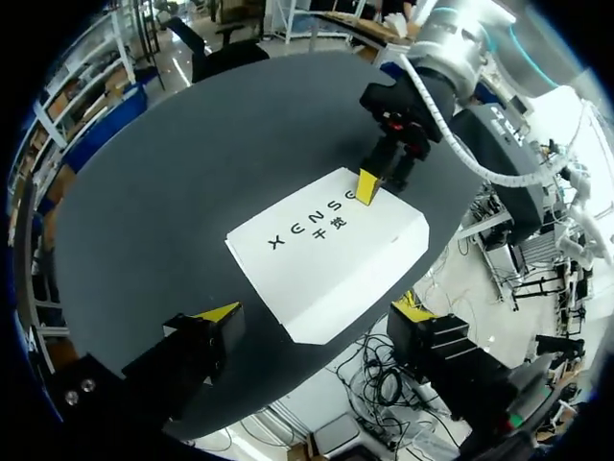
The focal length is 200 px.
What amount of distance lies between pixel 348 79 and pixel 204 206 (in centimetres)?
51.6

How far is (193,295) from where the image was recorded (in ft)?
0.796

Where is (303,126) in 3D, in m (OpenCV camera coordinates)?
(-0.024, -0.221, 0.358)

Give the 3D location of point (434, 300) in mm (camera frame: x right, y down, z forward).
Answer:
(764, 404, 1105)

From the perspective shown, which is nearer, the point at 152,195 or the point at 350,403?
the point at 152,195

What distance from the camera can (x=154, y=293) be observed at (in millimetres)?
229

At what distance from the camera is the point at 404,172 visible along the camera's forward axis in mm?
259

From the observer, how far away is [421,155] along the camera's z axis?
9.24 inches

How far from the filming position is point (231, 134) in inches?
12.86

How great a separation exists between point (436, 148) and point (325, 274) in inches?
18.36

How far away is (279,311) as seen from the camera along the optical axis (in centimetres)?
16.1

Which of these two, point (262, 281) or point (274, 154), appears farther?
point (274, 154)

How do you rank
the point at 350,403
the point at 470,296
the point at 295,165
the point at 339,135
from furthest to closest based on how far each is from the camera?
the point at 470,296 → the point at 350,403 → the point at 339,135 → the point at 295,165

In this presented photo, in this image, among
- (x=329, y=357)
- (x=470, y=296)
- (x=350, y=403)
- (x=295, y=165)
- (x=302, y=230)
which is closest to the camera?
(x=302, y=230)

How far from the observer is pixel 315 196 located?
255mm

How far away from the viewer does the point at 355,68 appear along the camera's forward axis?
47.9 centimetres

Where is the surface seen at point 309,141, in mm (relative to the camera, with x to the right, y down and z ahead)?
(-12, -179, 348)

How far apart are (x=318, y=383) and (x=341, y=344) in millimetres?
783

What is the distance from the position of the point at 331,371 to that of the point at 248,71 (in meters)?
1.223

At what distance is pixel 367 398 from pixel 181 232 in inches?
42.00

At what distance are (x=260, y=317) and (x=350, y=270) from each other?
0.495ft

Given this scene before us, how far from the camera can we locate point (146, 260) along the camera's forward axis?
0.785 feet

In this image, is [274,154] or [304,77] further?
[304,77]
